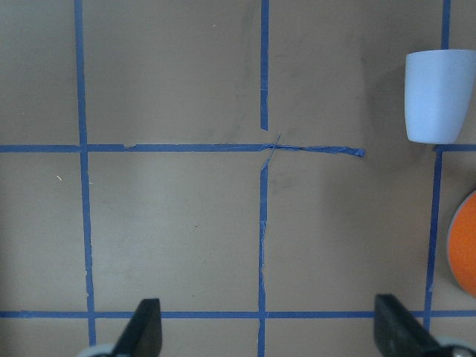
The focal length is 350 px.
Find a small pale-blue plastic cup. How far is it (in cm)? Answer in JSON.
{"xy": [440, 76], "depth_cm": 39.3}
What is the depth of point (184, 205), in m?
0.479
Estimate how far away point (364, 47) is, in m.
0.453
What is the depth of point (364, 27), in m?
0.450
